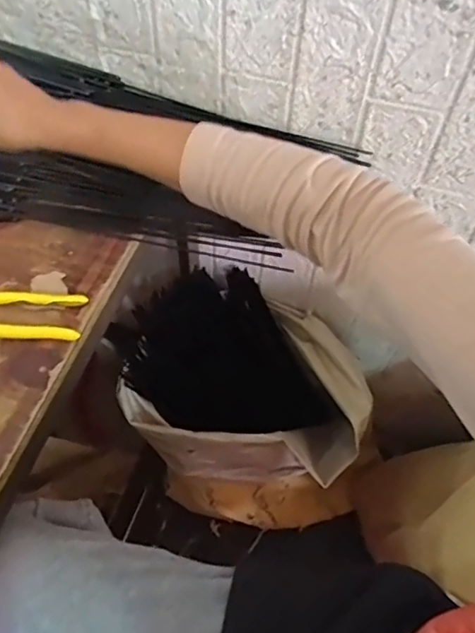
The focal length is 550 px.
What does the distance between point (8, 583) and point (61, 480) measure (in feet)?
2.009

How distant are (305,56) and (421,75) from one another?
11.0 centimetres

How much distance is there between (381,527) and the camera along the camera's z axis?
93.3 cm

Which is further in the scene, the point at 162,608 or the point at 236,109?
the point at 236,109

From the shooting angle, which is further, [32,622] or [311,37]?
[311,37]

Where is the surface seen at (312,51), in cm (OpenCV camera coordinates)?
(7.1, -25.5, 51.2)

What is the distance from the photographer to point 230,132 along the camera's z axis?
0.391 meters

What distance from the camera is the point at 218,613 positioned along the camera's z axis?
1.623 ft

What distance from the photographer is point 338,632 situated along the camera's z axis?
0.475 metres

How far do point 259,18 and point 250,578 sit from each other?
39.08 inches

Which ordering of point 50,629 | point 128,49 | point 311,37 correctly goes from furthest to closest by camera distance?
point 128,49
point 311,37
point 50,629

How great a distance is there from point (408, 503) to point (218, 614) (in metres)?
0.469

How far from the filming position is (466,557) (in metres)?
0.603

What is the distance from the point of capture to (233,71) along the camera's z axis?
56.1cm

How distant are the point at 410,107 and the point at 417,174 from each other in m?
0.085

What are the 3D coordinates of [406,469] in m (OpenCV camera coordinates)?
(0.286, 0.257, 0.971)

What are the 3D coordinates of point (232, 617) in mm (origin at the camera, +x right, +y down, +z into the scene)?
(-13, 573, 1089)

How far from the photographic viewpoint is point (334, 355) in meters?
0.839

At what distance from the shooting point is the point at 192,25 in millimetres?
529

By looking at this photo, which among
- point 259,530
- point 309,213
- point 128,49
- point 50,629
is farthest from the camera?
point 259,530

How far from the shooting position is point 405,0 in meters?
0.451

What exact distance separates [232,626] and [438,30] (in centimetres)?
105.5

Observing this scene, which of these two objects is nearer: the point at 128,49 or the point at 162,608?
the point at 162,608
